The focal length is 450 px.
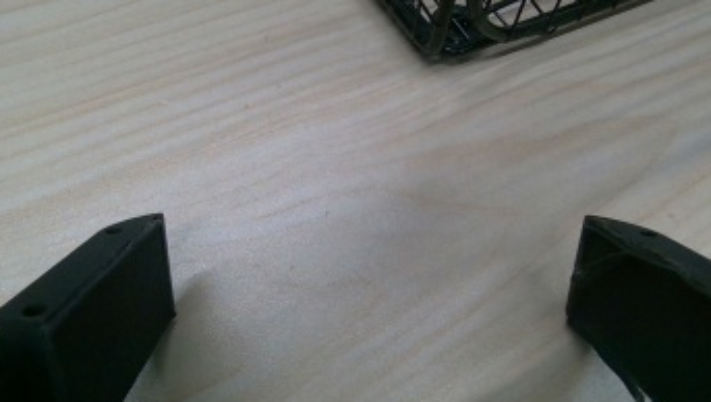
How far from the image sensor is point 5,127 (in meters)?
0.125

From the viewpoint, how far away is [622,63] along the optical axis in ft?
0.466

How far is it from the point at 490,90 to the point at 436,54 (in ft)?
0.062

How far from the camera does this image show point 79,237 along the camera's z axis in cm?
11.0

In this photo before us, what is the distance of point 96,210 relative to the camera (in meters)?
0.114

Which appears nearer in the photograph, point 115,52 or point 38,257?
point 38,257

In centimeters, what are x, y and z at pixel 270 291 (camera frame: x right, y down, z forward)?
(-2.0, 2.1, 10.5)

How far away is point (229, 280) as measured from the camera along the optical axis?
106mm

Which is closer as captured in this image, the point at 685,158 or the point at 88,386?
the point at 88,386

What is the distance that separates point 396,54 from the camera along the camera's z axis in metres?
0.142

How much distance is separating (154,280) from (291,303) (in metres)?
0.034

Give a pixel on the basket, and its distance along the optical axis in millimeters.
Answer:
[440,27], 125 millimeters

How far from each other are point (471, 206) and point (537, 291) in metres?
0.026

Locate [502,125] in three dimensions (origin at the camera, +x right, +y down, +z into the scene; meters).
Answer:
(0.041, -0.021, 0.130)

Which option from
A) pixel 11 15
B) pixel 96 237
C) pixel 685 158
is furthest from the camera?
pixel 11 15

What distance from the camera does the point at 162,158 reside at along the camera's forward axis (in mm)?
122

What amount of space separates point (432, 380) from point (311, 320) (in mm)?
29

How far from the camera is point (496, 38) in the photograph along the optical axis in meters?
0.132
